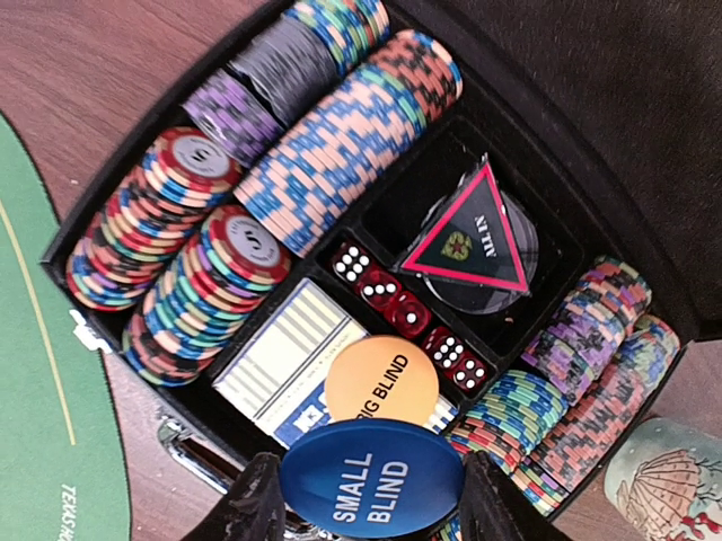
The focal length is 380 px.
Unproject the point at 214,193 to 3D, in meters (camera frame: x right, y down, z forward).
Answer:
(-0.062, -0.030, 0.146)

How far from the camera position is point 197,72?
140 millimetres

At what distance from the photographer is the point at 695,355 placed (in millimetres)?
211

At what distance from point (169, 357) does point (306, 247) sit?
7.1 cm

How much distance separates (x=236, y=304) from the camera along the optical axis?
0.14m

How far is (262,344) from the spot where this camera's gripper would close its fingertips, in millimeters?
81

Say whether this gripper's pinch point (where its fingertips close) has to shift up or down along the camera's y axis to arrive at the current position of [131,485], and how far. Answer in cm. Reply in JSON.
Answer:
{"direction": "down", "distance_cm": 7.7}

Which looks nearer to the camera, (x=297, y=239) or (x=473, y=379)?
(x=297, y=239)

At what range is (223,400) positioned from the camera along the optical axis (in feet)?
0.51

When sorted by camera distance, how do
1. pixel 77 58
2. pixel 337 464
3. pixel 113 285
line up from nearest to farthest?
pixel 337 464 → pixel 113 285 → pixel 77 58

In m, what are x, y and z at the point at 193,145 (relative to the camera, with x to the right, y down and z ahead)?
(-0.075, -0.053, 0.150)

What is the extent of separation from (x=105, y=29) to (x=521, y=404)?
303 millimetres

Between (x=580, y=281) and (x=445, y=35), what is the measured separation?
0.434ft

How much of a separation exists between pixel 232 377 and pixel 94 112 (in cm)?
16.4

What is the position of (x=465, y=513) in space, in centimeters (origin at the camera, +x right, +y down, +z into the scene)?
(2.7, 6.7, 8.8)

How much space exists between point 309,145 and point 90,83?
0.500ft

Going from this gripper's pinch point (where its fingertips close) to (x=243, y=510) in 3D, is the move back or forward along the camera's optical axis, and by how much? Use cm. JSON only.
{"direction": "back", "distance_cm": 2.7}

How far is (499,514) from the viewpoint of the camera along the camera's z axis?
64 mm

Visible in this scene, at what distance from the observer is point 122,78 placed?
0.17 meters

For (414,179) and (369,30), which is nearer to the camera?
(369,30)

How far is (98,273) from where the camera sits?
13.4cm

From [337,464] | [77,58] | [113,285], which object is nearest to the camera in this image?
[337,464]

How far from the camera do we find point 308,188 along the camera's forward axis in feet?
0.44

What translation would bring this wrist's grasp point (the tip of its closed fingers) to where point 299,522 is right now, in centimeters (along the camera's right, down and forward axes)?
(-3.9, 9.0, 9.0)

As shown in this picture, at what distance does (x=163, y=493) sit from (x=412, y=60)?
0.26 meters

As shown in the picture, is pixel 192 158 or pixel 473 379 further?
pixel 473 379

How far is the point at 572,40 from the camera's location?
0.395 ft
